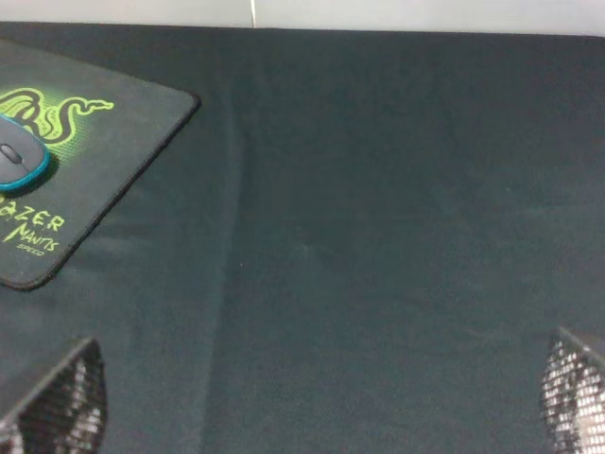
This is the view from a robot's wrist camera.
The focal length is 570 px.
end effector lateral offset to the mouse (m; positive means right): -0.23
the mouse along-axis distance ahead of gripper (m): 0.37
